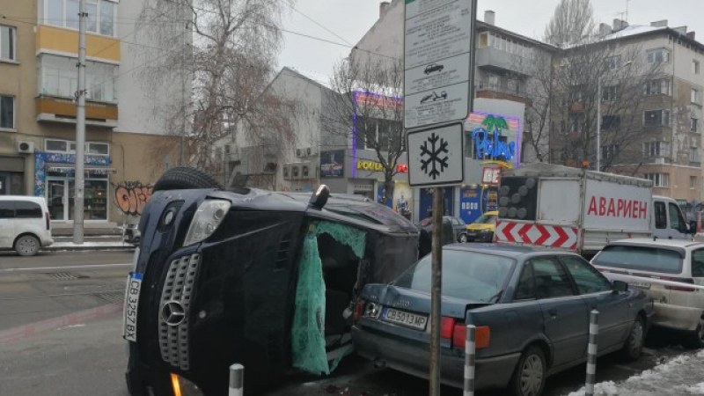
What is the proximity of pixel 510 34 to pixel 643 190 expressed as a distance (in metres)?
33.4

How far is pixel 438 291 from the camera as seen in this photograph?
369cm

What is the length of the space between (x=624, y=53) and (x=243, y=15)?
21.8 meters

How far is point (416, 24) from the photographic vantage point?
3.83 m

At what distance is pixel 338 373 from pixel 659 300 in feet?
15.5

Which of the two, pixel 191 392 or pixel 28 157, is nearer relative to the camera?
pixel 191 392

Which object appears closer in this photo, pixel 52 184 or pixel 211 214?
pixel 211 214

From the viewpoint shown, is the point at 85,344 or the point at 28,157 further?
the point at 28,157

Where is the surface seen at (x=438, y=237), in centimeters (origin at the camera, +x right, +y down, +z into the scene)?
(56, 25, 371)

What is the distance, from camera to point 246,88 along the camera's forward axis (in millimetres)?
23016

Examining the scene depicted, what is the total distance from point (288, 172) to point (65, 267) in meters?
19.9

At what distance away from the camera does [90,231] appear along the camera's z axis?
1038 inches

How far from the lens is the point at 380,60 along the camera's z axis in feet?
105

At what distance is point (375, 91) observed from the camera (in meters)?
26.5

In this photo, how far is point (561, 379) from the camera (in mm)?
6062

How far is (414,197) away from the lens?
3375 cm

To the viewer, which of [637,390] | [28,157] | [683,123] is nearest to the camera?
[637,390]

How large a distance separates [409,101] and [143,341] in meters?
2.53

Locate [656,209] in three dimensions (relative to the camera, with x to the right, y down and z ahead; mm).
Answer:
(7843, 284, 14727)

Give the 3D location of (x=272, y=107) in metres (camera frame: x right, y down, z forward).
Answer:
(-3.38, -3.83, 24.23)

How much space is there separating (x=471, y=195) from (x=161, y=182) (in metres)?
32.7

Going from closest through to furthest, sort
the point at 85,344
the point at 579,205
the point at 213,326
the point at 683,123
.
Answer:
the point at 213,326 < the point at 85,344 < the point at 579,205 < the point at 683,123

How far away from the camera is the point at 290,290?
4.48 m
